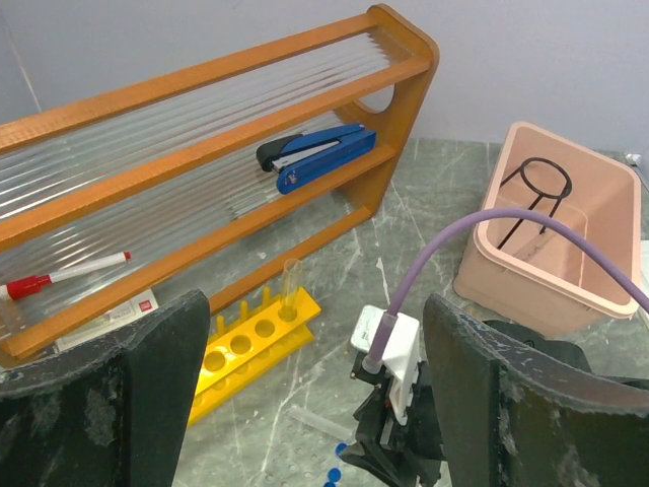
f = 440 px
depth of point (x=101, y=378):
8.0 cm.
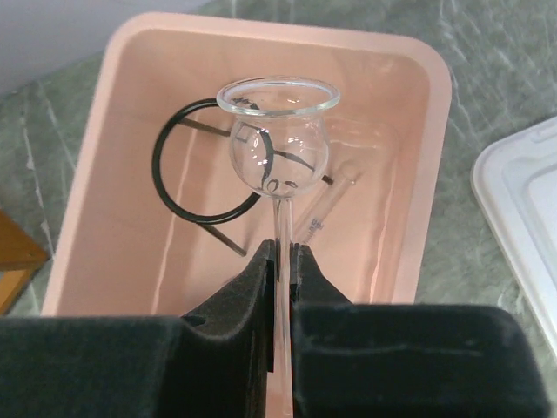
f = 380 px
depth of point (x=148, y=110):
26.8 cm.
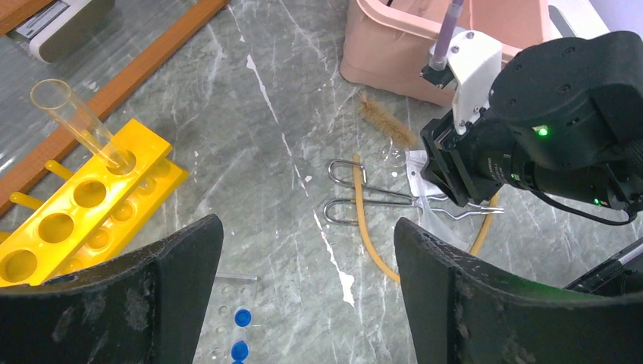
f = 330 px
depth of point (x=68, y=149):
32.0 cm.
